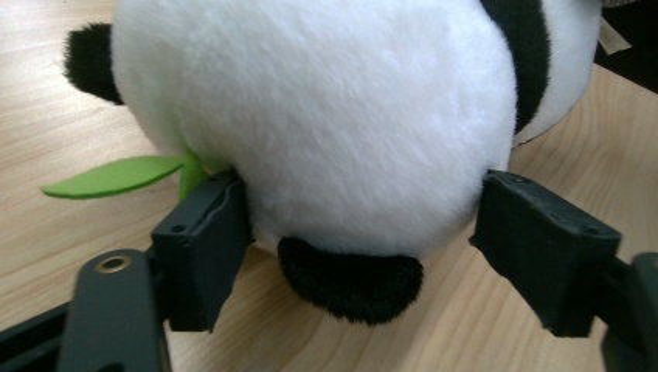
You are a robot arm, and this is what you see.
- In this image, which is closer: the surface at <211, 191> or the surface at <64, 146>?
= surface at <211, 191>
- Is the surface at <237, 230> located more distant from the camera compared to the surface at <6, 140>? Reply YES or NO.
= NO.
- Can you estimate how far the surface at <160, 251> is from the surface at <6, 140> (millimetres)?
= 143
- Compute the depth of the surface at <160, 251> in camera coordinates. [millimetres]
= 65
